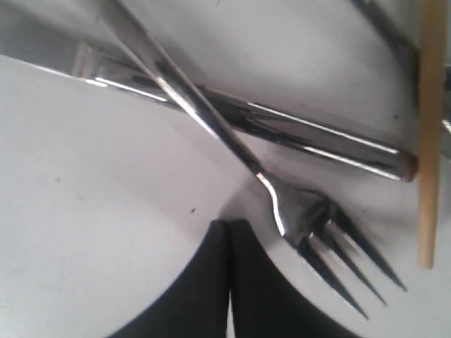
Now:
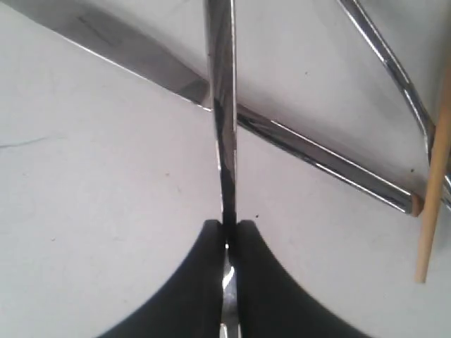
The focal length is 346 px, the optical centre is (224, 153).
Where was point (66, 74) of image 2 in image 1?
out of view
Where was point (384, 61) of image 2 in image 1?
out of view
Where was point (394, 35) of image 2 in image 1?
out of view
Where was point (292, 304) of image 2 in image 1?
on the gripper
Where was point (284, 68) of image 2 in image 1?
out of view
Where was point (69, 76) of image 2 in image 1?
out of view
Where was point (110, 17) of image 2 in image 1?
out of view
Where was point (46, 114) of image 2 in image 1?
out of view
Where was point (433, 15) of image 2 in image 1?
out of view
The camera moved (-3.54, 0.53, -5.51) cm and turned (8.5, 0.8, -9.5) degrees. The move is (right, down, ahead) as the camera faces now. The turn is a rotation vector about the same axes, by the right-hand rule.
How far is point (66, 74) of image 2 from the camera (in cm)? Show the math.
Same point in image 1: out of view, so can't triangulate
Estimated depth ≈ 15.5 cm
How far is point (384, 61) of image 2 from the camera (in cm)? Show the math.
Same point in image 1: out of view, so can't triangulate
Estimated depth ≈ 15.5 cm
